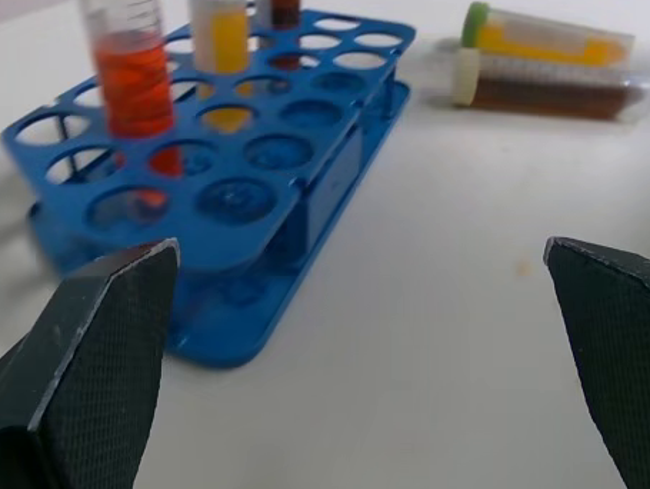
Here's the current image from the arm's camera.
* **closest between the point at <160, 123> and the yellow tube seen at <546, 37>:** point at <160, 123>
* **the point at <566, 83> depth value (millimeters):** 339
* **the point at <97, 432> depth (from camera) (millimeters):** 68
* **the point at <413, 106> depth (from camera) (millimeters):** 351
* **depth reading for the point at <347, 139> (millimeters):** 246
